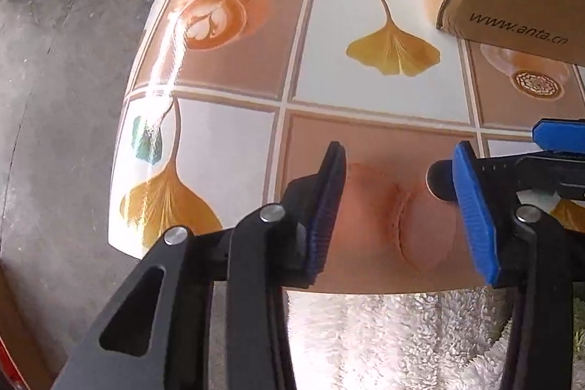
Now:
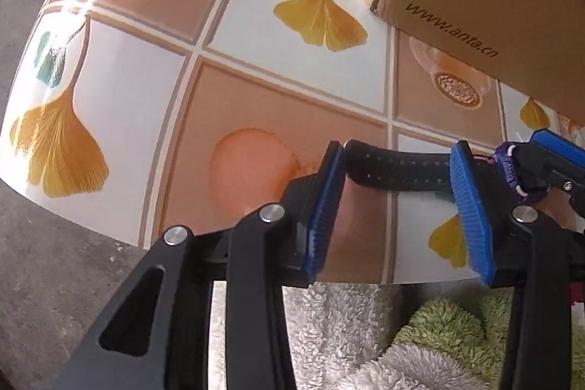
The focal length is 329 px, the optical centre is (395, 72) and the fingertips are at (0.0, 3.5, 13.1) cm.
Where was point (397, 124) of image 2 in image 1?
[485, 131]
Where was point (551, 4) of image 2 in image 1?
out of view
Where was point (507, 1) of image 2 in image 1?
out of view
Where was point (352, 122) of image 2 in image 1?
[442, 138]
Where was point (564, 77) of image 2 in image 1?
out of view
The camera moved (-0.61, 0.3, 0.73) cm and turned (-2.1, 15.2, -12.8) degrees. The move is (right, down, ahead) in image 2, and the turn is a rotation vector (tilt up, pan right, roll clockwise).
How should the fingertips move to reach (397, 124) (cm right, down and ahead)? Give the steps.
Match in image 1: (485, 131)
Lens distortion: too large to triangulate
Estimated depth ~ 16.1 cm
Right of the camera = (x - centre x) * depth / focal length = (397 - 395) * 16.1 / 329 = 0.1 cm
Down from the camera = (y - centre y) * depth / focal length = (124 - 72) * 16.1 / 329 = 2.5 cm
From the fingertips = (right, down, depth) - fingertips = (0.1, 2.5, 16.1) - (0.0, 3.5, 13.1) = (0.1, -1.0, 3.0) cm
Between the fingers? no
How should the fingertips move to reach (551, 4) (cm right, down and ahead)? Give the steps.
Match in image 1: out of view, so can't triangulate
Estimated depth ~ 16.4 cm
Right of the camera ~ 8.6 cm
Down from the camera ~ -3.8 cm
From the fingertips = (right, down, depth) - fingertips = (8.6, -3.8, 16.4) - (0.0, 3.5, 13.1) = (8.6, -7.3, 3.3) cm
Between the fingers? no
